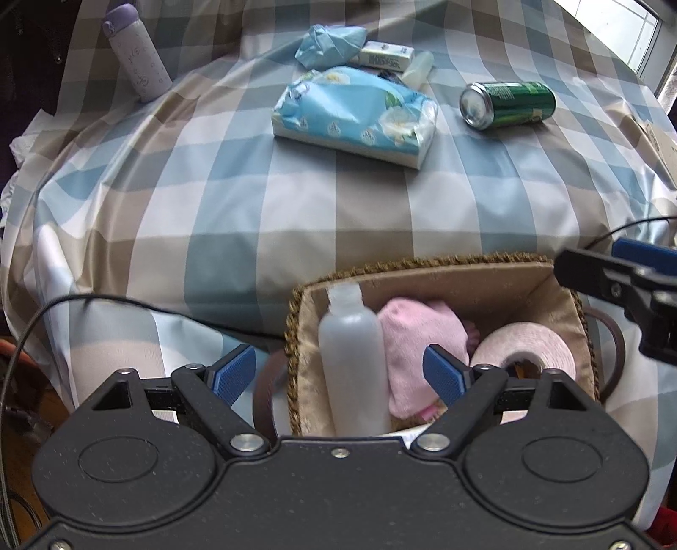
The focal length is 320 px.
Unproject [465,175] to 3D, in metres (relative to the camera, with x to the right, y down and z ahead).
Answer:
(0.118, -0.095, 0.271)

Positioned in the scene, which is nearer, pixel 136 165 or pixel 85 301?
pixel 85 301

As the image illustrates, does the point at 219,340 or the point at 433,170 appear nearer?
the point at 219,340

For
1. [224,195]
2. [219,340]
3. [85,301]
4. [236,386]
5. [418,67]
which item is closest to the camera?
[236,386]

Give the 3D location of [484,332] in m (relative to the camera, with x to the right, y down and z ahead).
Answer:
(0.137, 0.054, 0.276)

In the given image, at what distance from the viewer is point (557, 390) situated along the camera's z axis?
3.00 inches

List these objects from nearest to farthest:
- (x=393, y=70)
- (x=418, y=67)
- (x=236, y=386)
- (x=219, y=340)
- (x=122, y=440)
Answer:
(x=122, y=440)
(x=236, y=386)
(x=219, y=340)
(x=418, y=67)
(x=393, y=70)

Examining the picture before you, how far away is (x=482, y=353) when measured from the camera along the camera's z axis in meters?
0.238

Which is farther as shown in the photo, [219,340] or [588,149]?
[588,149]

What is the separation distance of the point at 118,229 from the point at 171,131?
149 millimetres

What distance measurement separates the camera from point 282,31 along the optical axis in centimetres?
42.2

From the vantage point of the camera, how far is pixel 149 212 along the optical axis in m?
0.259

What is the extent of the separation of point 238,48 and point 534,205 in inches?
20.61

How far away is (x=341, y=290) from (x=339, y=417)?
0.294 ft

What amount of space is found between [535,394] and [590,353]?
196 millimetres

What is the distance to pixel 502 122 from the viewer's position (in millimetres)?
288

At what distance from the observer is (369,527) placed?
37 millimetres

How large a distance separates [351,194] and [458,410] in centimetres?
21.9

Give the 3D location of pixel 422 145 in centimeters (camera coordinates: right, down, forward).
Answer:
(7.1, -11.3, 25.1)

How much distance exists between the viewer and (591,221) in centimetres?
25.3

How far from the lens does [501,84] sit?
0.274 meters

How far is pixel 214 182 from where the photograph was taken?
0.274 m

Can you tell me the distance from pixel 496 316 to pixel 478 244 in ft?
0.241
